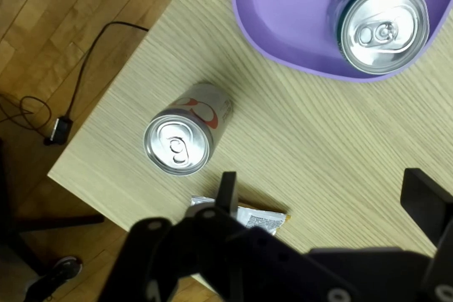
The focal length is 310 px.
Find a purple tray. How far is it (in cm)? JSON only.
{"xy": [284, 37], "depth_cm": 29.9}
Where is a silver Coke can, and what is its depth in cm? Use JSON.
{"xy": [179, 142], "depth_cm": 24.2}
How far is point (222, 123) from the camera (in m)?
0.280
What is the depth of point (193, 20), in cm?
30.2
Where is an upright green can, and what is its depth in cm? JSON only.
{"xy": [383, 35], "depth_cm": 19.2}
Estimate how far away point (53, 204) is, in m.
1.352
